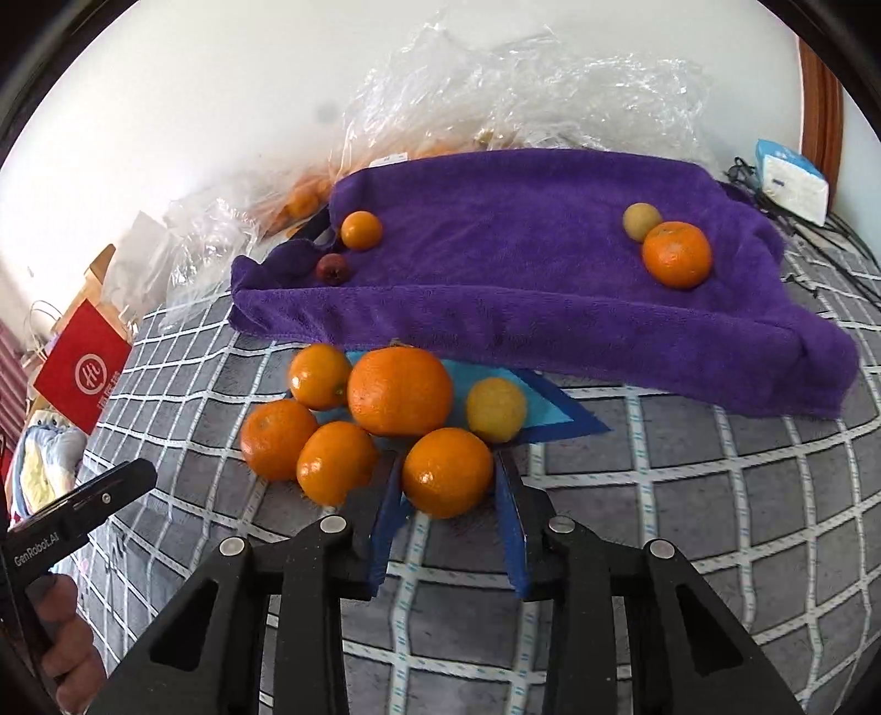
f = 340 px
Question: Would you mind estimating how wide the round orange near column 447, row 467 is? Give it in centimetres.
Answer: 2.8 cm

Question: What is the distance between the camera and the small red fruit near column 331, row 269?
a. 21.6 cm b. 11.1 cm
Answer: a

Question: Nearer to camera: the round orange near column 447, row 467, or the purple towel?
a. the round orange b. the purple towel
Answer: a

